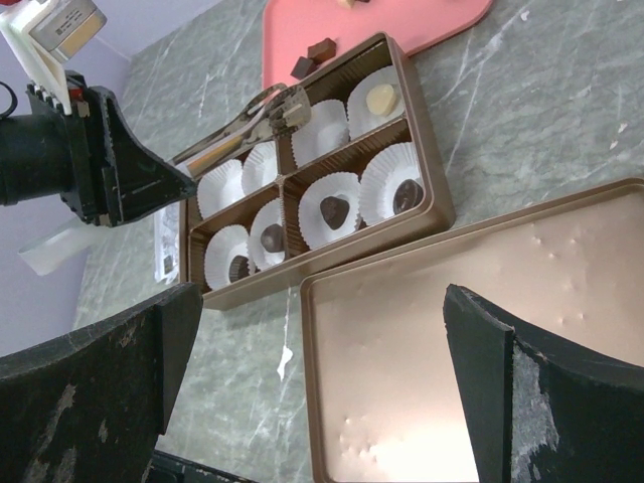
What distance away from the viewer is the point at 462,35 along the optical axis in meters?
0.433

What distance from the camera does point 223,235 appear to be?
543 millimetres

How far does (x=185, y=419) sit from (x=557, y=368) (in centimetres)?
54.9

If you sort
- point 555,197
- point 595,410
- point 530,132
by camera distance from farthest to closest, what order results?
point 530,132 → point 555,197 → point 595,410

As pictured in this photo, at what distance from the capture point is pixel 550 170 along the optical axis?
0.348 meters

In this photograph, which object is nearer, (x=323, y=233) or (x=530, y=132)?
(x=530, y=132)

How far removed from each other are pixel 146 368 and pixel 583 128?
36.4 centimetres

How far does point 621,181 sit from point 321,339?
0.970ft

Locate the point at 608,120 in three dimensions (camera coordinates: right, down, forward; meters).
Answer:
(0.224, -0.095, 0.330)

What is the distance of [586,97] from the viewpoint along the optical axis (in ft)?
1.132

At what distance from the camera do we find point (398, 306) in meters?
0.402

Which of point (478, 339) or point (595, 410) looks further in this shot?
point (478, 339)

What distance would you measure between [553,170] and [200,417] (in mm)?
465

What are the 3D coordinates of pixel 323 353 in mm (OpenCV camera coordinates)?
(2, 113, 440)

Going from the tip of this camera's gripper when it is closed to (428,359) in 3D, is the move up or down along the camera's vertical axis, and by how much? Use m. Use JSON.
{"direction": "down", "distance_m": 0.084}

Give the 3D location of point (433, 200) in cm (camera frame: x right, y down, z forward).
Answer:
(9.1, -3.3, 35.5)

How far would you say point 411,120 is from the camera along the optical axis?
38.5cm

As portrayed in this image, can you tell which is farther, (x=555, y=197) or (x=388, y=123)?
(x=388, y=123)

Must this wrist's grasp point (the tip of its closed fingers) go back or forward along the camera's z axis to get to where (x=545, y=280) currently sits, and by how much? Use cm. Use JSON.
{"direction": "forward", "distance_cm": 18.0}

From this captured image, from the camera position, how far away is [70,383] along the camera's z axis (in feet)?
0.262

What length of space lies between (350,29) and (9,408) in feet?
1.806

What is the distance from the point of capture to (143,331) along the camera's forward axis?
10.9 centimetres

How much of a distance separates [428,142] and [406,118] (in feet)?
0.100

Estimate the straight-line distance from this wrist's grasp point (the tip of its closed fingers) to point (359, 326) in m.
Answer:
0.283

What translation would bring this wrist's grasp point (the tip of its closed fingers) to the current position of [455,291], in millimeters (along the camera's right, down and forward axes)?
(42, -2, -14)

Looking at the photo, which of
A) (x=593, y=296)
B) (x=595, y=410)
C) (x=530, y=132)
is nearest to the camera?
(x=595, y=410)

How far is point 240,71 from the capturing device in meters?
0.658
